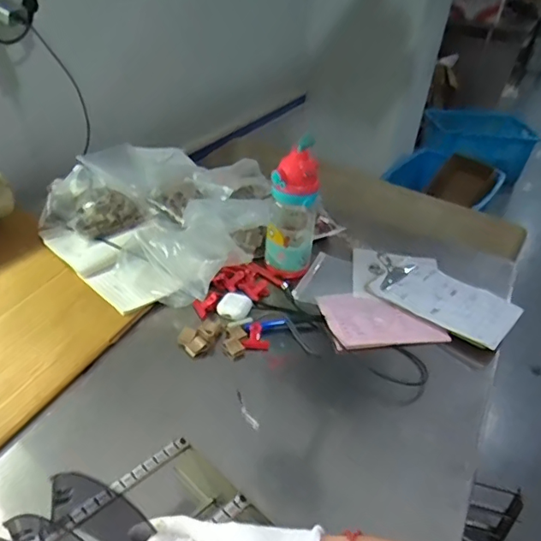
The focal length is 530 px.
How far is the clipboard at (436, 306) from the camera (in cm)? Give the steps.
Edge pixels: (376, 257), (513, 327)
Real span ≈ 24.4 cm
Apparent span = sqrt((513 - 376)^2 + (327 - 257)^2) = 154 px
Distance = focal length * real span / apparent span = 530 * 24.4 / 154 = 84.0 cm
